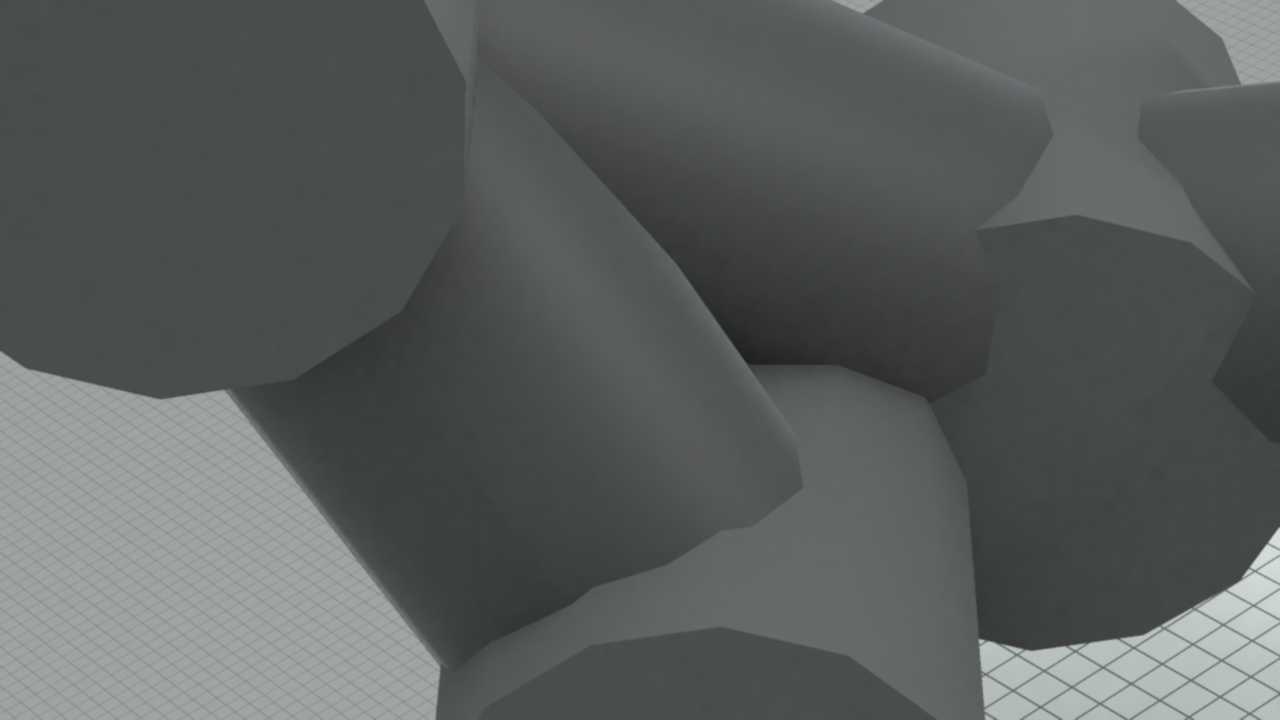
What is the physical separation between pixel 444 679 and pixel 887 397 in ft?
0.35

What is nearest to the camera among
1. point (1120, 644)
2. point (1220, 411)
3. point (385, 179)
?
point (385, 179)

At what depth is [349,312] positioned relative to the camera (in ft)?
2.37

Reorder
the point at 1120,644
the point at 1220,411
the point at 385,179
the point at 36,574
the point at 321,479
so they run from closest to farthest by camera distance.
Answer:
the point at 385,179
the point at 321,479
the point at 1220,411
the point at 1120,644
the point at 36,574

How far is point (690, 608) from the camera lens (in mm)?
762

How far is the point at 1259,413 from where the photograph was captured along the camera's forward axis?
0.86 meters

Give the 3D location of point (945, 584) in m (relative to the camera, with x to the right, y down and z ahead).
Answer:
(0.057, 0.042, 0.811)

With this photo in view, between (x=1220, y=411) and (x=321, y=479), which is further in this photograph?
(x=1220, y=411)

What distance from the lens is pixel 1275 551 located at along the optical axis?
1.03 m

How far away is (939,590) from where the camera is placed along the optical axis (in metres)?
0.80

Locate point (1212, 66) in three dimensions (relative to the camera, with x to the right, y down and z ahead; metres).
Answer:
(0.122, -0.062, 0.923)

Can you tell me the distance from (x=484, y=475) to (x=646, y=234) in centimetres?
5.8

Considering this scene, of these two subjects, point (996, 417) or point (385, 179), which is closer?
point (385, 179)

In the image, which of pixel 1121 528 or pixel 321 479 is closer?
pixel 321 479

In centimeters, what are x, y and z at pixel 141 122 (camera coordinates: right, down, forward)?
(-8.1, -3.9, 70.4)

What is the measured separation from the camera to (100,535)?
7.765 feet

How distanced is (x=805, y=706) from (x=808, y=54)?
127 millimetres

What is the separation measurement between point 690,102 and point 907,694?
11.4cm

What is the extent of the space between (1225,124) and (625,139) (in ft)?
0.49

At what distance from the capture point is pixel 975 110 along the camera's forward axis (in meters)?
0.84

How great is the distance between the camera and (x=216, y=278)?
72.0 centimetres

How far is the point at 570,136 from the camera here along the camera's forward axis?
0.77 m

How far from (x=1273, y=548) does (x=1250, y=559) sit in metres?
0.15
